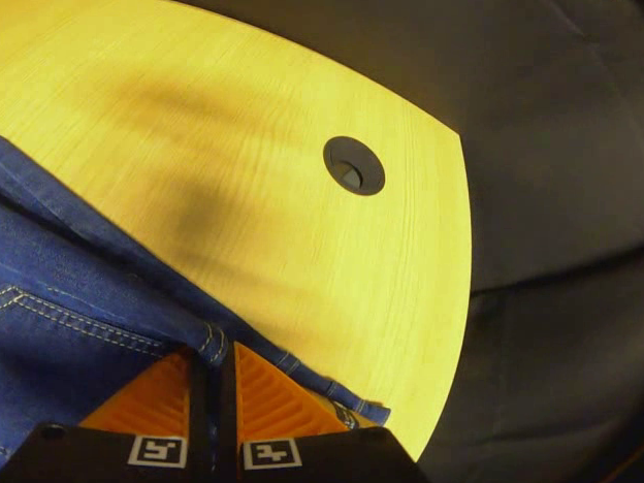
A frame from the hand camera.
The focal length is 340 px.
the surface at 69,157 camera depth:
124 mm.
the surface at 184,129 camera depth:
162 mm.
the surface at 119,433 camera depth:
62 mm.
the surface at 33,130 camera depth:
114 mm.
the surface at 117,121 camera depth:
142 mm.
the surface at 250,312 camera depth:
156 mm.
